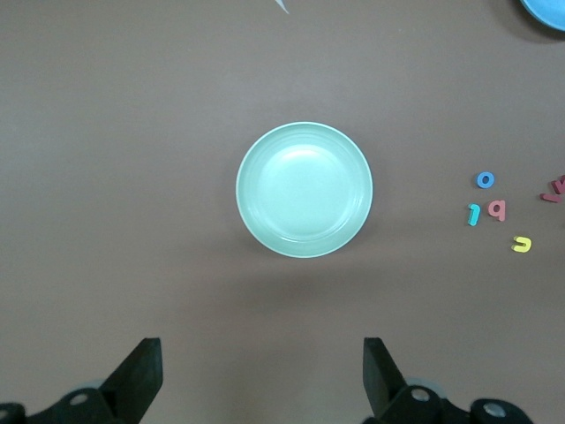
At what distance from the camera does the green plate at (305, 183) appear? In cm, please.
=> roughly 51.2 cm
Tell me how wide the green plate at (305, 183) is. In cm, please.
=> roughly 19.8 cm
